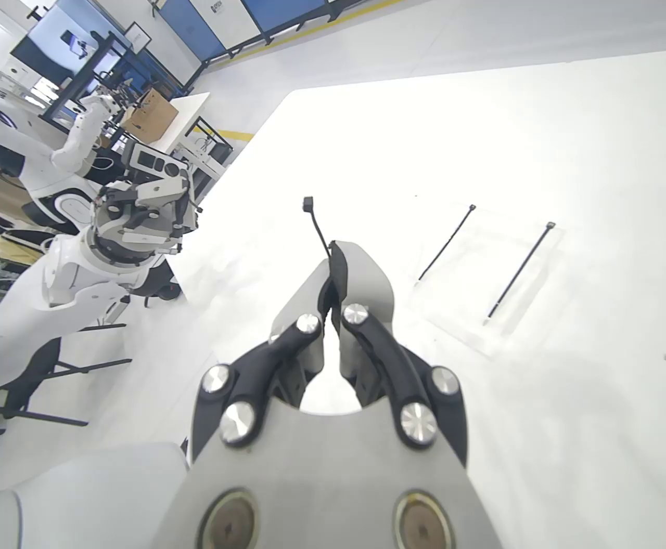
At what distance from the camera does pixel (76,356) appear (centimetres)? Pixel (76,356) is at a depth of 232.1 centimetres.
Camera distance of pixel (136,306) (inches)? The distance from the camera to pixel (136,306) is 84.7 inches.
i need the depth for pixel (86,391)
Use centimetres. Relative to the camera, pixel (86,391) sits at a depth of 199.2 centimetres.
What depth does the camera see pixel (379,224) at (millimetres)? Seen from the camera, pixel (379,224) lies at a depth of 325 millimetres.
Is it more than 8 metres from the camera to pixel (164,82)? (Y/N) N
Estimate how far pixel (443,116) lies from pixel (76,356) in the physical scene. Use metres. The distance of pixel (76,356) from pixel (443,116) is about 3.617 metres.
